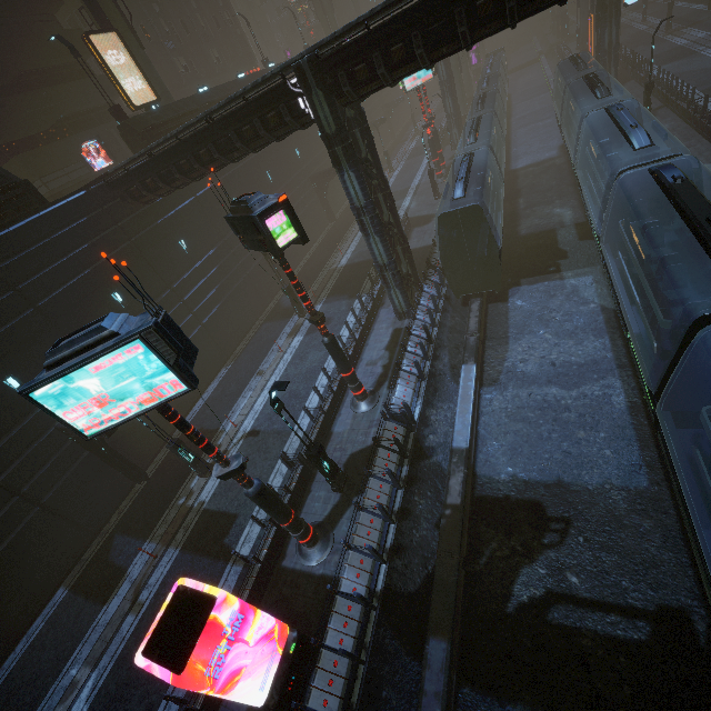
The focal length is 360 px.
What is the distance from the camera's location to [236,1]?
221 feet

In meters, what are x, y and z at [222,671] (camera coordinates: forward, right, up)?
(10.04, -3.75, -8.93)

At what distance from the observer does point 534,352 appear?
52.0 feet

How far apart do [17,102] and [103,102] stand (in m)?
7.74

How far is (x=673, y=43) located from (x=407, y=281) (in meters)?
44.0

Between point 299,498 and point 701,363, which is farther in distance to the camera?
point 299,498

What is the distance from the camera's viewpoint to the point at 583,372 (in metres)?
14.1

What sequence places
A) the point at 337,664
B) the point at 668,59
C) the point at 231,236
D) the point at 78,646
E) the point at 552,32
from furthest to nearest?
the point at 552,32 → the point at 668,59 → the point at 231,236 → the point at 78,646 → the point at 337,664

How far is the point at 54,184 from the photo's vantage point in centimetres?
2598

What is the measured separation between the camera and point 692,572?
8.85 metres

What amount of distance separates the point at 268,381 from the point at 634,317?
1704cm

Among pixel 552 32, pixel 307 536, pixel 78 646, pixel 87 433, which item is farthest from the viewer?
pixel 552 32

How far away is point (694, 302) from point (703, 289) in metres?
2.33

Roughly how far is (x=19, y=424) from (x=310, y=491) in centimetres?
1248

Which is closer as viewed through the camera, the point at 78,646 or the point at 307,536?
the point at 307,536

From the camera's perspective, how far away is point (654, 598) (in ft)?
28.8

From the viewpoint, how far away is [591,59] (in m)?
41.1

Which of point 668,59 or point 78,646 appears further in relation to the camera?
point 668,59

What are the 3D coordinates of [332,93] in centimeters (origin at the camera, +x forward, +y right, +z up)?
(1282, -82, 943)

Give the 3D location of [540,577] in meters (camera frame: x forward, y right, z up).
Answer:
(9.98, 5.19, -6.22)

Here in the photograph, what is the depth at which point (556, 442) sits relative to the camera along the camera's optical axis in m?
12.6

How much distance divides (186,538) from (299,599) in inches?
249

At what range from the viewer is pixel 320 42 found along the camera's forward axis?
1102cm
